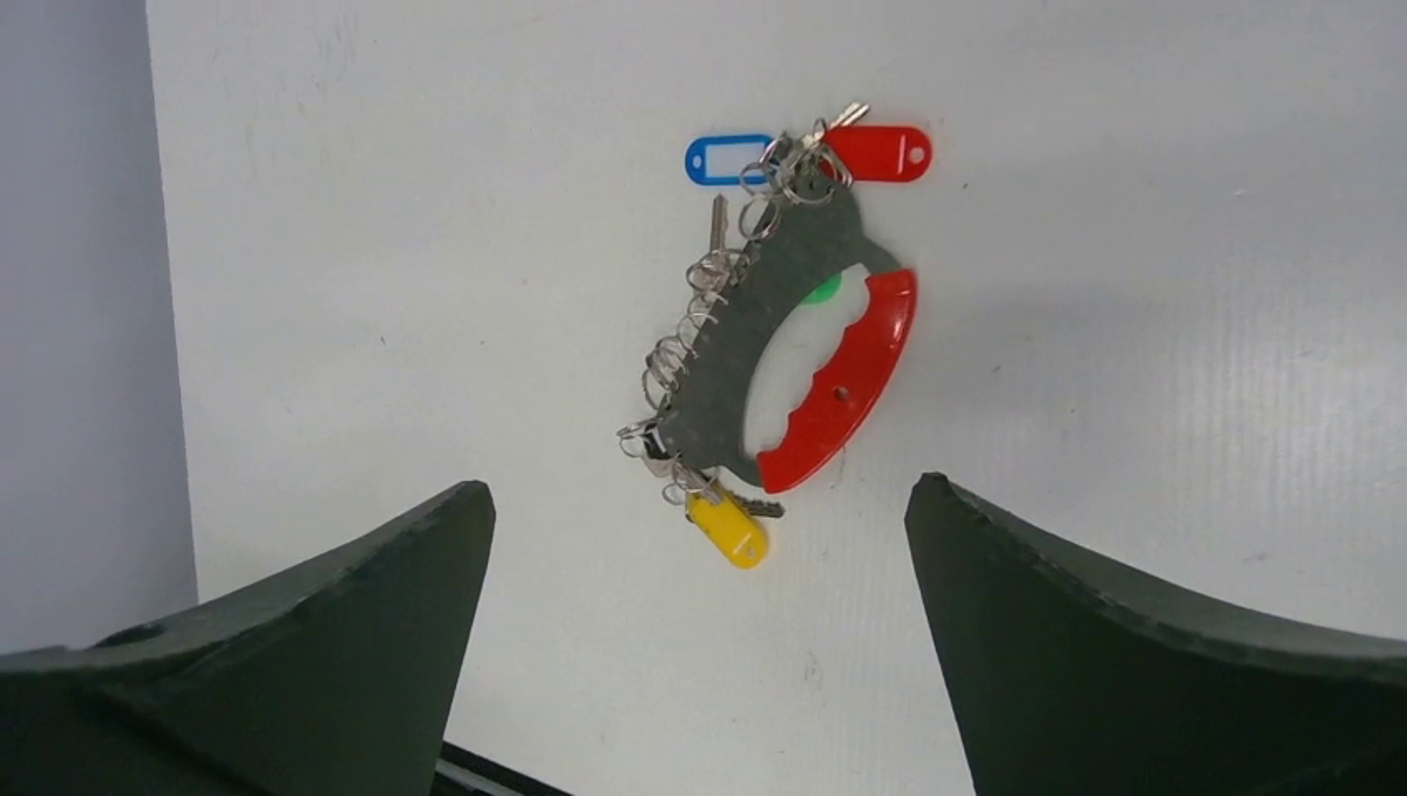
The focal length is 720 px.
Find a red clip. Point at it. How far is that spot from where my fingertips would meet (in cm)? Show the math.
Where the fingertips would meet: at (698, 489), depth ≈ 14.9 cm
Red clip: at (886, 153), depth ≈ 29.1 cm
Ahead = object depth − fingertip depth = 29.1 − 14.9 = 14.2 cm
Right of the fingertips ≈ 7.6 cm
Down from the fingertips ≈ -12.0 cm
Straight-line distance = √(ahead² + right² + down²) = √(14.2² + 7.6² + (-12.0)²) = 20.1 cm
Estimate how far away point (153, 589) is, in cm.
66.9
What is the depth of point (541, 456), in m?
0.412
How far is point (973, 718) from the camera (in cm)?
11.5
